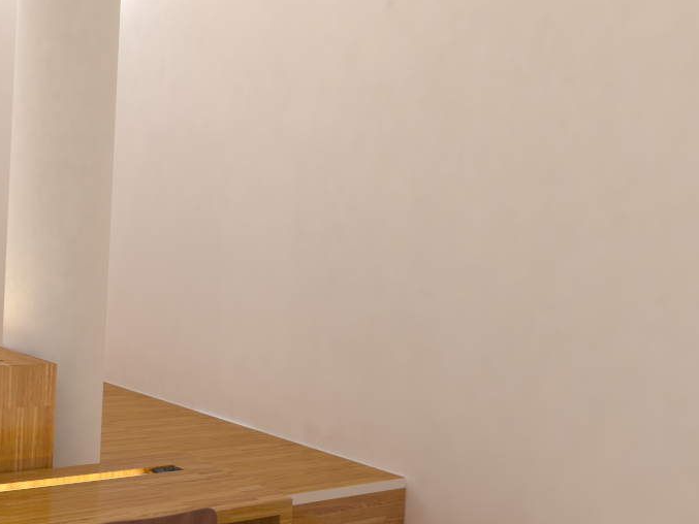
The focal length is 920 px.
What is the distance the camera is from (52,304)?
3.78 m

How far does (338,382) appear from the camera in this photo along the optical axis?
4.89 metres

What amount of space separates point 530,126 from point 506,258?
0.58m

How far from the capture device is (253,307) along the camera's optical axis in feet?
18.2

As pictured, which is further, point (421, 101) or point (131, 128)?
point (131, 128)

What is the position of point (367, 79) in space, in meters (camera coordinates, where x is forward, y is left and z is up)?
(4.80, -0.09, 0.95)

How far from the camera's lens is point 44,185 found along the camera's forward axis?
12.4ft

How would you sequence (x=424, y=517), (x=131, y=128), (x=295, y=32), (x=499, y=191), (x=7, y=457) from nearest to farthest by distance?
(x=7, y=457), (x=499, y=191), (x=424, y=517), (x=295, y=32), (x=131, y=128)

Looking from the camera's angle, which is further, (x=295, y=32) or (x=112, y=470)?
(x=295, y=32)

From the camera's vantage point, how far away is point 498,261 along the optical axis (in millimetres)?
4052

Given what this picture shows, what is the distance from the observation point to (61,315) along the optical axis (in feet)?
12.4

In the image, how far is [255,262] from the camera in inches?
219

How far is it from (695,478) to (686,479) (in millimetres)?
37

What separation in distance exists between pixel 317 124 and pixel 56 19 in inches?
67.4

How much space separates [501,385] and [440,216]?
0.86 metres

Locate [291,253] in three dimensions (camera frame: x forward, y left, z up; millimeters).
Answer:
(5266, 333, 50)

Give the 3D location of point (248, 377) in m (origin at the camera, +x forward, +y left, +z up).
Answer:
(5.57, 0.62, -0.70)

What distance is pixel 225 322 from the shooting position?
228 inches

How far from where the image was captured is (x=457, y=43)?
4297 millimetres

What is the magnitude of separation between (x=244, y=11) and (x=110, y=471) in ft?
11.1

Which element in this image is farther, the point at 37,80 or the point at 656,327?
the point at 37,80

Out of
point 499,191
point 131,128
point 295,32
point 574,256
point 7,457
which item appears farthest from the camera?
point 131,128

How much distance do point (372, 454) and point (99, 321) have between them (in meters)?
1.57
